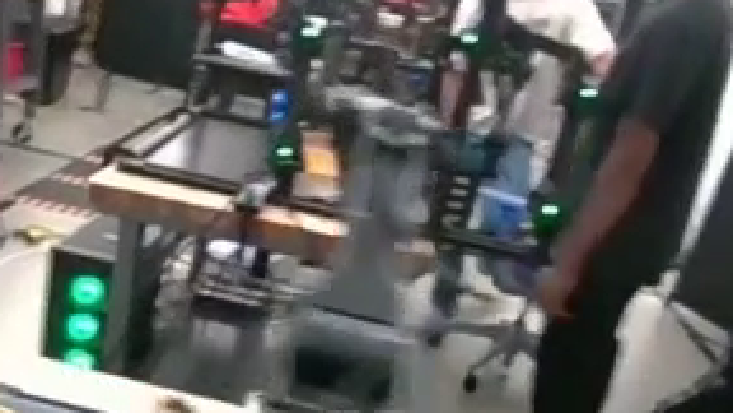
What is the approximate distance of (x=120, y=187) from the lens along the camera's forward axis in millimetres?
1833

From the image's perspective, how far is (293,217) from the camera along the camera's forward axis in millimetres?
1871

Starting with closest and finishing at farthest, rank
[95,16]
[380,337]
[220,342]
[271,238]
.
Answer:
[380,337] < [271,238] < [220,342] < [95,16]

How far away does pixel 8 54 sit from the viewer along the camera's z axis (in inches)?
207.47

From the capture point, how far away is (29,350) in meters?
2.729

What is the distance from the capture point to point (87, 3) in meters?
5.541

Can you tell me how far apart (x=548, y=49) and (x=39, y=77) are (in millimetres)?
4359

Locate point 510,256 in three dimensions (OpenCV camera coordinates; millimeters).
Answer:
(327, 118, 1935)

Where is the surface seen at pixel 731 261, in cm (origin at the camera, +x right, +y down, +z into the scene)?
(183.3, 28.8, 430.8)

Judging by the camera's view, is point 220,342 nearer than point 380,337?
No

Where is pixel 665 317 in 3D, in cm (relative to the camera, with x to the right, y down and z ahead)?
(172.3, 65.2, 488.3)

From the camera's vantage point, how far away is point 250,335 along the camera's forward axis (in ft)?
9.790

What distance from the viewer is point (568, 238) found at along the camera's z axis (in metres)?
1.870

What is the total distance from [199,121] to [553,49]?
118.9 centimetres

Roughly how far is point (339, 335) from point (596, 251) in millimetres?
1524

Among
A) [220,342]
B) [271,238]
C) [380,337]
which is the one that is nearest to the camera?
[380,337]

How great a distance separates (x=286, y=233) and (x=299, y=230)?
2.9 centimetres

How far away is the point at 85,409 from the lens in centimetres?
86.4

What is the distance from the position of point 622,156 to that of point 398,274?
4.560ft

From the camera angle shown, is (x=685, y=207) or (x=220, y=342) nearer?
(x=685, y=207)

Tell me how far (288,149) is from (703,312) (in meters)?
3.403

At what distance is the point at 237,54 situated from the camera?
10.952 feet

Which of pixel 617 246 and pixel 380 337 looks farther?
pixel 617 246
